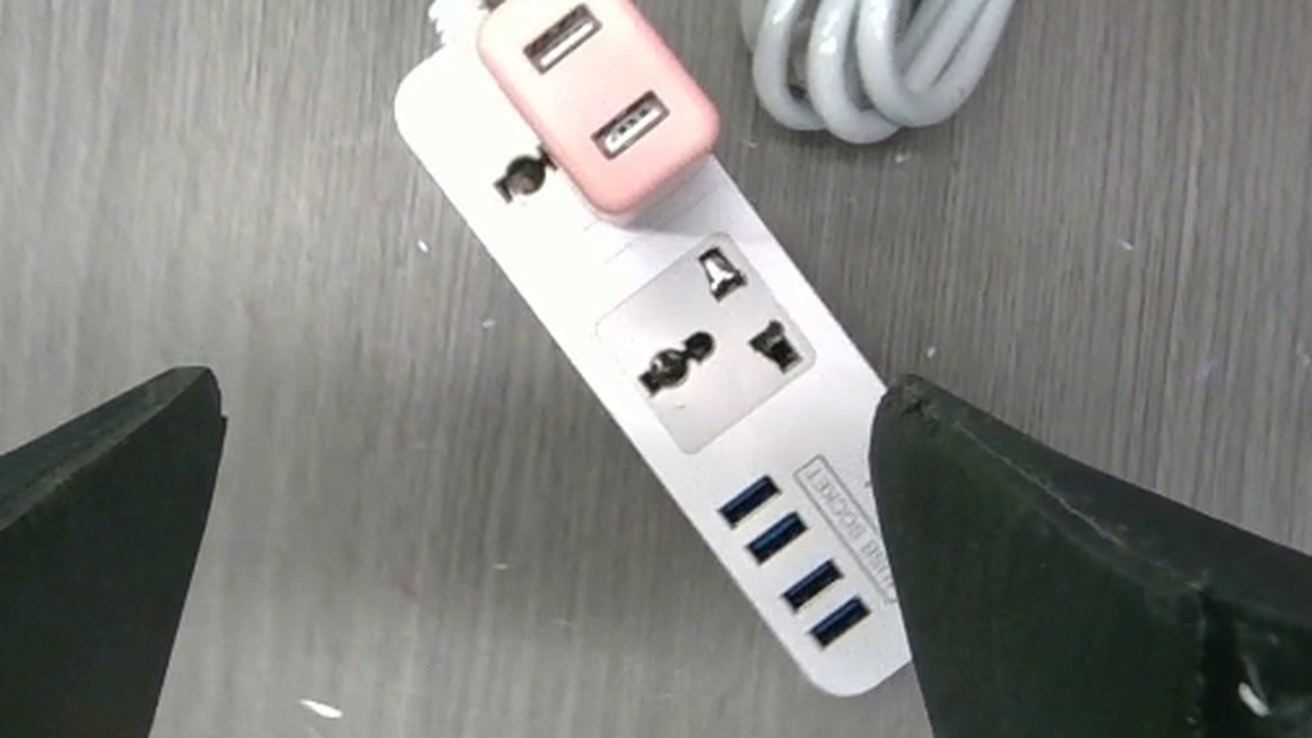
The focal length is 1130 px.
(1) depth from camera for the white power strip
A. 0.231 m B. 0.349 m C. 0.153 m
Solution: A
